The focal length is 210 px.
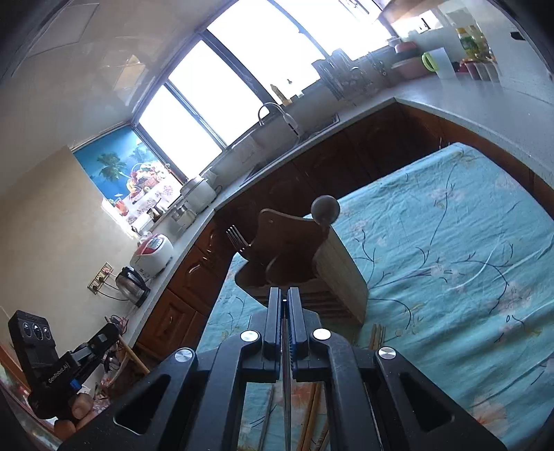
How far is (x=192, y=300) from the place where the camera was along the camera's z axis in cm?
113.9

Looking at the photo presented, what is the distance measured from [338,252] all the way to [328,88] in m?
1.509

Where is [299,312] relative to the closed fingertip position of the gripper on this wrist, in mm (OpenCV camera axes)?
(7, -4, -39)

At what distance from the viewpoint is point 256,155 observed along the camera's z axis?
175.7 centimetres

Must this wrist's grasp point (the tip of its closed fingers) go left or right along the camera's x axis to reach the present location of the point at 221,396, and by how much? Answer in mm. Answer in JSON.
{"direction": "left", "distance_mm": 18}

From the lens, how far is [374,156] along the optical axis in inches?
41.69

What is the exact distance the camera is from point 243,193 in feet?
4.596

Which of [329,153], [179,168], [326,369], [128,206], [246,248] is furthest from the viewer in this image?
[179,168]

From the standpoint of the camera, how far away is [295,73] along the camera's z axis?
1.377 meters

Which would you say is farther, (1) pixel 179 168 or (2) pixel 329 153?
(1) pixel 179 168

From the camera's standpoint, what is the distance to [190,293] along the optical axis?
3.761 ft

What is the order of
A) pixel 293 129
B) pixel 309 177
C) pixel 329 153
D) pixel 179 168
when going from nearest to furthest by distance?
1. pixel 329 153
2. pixel 309 177
3. pixel 293 129
4. pixel 179 168

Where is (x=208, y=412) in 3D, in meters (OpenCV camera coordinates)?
(-0.019, 0.046, 0.040)

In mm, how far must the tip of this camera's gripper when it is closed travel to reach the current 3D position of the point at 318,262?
93

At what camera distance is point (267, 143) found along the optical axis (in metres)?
1.667

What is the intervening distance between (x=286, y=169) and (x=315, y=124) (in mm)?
523

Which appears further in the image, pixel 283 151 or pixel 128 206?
pixel 128 206

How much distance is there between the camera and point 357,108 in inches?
41.28

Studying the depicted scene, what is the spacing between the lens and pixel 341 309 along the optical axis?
252 mm

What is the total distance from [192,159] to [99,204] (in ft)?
3.815

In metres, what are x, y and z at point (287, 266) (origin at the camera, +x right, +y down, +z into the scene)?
(0.008, 0.035, 0.268)

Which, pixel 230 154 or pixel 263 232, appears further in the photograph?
pixel 230 154

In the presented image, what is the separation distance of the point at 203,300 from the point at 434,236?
4.028 ft

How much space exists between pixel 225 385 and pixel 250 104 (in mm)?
2053

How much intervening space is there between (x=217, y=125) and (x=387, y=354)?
2221mm

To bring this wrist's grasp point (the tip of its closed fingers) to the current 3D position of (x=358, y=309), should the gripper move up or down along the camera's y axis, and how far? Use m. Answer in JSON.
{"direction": "down", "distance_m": 0.059}

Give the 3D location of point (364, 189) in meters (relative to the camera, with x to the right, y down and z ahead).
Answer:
(0.207, -0.120, 0.494)
